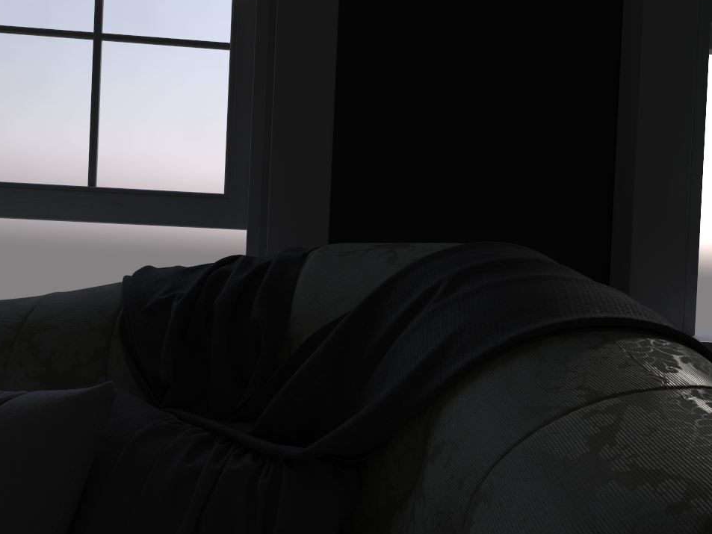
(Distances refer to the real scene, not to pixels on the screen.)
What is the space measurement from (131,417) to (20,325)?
17.5 inches

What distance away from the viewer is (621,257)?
6.86 ft

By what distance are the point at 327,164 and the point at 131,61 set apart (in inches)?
26.4

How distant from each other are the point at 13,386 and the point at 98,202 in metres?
0.77

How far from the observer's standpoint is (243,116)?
2.00 meters

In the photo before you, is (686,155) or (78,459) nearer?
(78,459)

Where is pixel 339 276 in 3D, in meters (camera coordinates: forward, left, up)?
(1.23, 0.03, -0.02)

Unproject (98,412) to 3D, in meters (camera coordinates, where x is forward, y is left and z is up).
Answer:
(1.04, 0.40, -0.23)

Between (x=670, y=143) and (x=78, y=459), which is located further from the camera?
(x=670, y=143)

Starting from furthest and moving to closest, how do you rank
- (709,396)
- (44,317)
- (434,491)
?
(44,317) → (434,491) → (709,396)

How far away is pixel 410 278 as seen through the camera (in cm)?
109

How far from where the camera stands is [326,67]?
1.94 metres

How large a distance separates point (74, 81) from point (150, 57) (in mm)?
234

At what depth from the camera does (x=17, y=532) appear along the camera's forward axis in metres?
0.97

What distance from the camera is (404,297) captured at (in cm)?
106

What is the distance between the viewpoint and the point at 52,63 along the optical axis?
1979 mm

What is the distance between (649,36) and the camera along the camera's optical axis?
2.03 meters

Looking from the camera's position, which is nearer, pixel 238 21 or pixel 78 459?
pixel 78 459

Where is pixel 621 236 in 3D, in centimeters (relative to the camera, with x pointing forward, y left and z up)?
(210, -84, 10)

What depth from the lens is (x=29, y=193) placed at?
1.95m

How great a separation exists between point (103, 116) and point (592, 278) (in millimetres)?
1616

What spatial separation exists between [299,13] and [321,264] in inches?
38.4

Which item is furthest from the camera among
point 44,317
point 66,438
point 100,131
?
point 100,131
